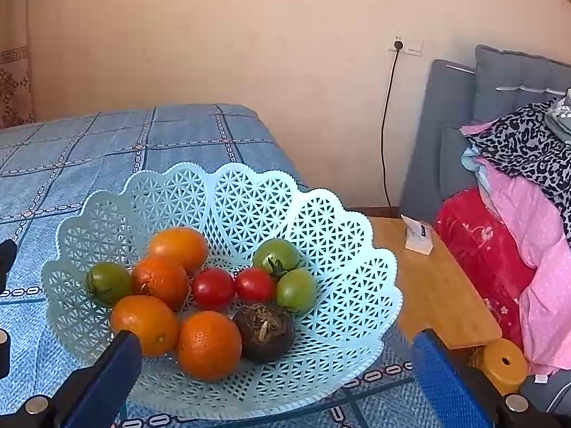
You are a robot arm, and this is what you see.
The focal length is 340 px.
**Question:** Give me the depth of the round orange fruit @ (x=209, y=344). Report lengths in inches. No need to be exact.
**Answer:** 6

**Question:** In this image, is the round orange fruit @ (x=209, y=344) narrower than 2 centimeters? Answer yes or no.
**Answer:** No

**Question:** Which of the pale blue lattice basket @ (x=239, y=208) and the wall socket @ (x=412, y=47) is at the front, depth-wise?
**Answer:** pale blue lattice basket

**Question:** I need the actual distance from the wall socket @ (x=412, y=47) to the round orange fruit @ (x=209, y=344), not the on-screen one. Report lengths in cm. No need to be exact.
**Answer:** 152

